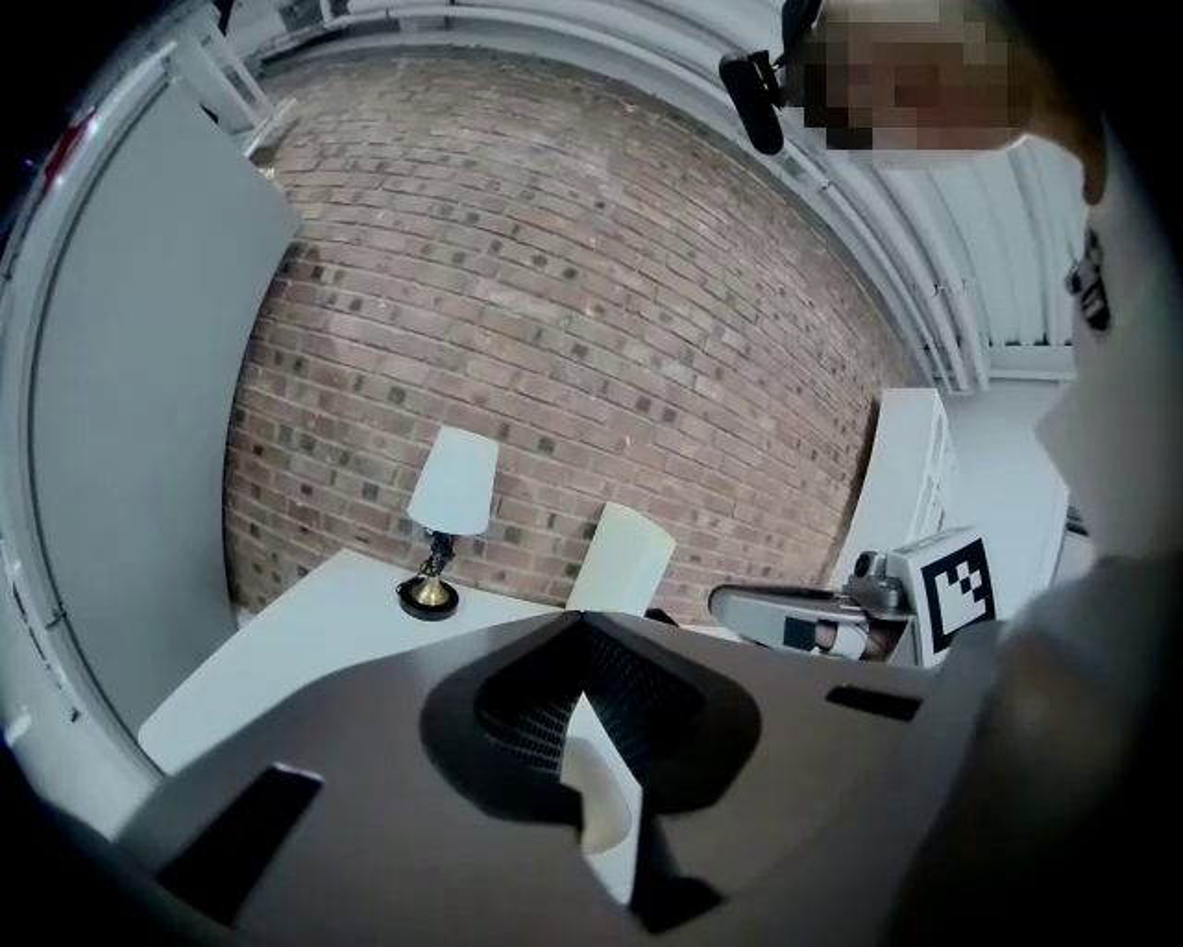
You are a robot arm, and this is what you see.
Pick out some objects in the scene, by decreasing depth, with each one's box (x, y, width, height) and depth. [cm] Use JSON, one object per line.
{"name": "white table lamp", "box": [567, 501, 110, 115], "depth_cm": 52.0}
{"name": "white table lamp", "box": [397, 427, 102, 193], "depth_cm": 47.0}

